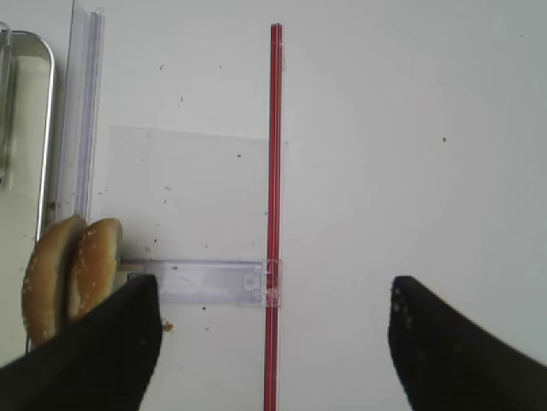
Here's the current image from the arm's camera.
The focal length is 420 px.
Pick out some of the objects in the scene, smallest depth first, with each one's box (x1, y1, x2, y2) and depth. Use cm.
1. sesame bread bun: [21, 215, 85, 348], 25.4 cm
2. sesame bread bun: [68, 218, 122, 321], 27.1 cm
3. red strip: [264, 24, 283, 411], 34.8 cm
4. clear plastic holder: [124, 260, 280, 307], 35.0 cm
5. metal tray: [0, 31, 56, 365], 35.4 cm
6. clear plastic sheet: [91, 126, 279, 411], 35.9 cm
7. clear plastic holder: [55, 0, 104, 222], 36.2 cm

